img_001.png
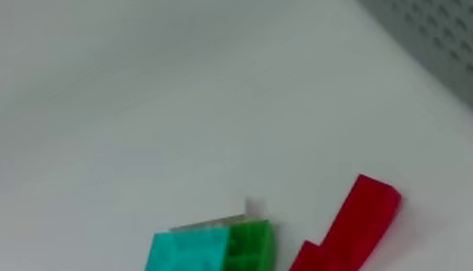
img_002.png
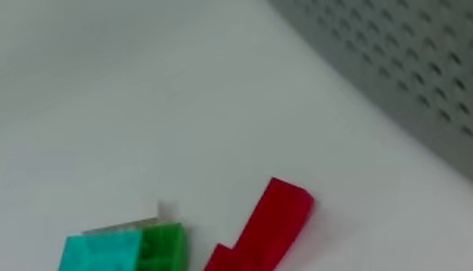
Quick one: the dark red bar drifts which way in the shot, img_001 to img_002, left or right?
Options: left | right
left
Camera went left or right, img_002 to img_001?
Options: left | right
left
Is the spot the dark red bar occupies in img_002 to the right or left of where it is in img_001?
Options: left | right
left
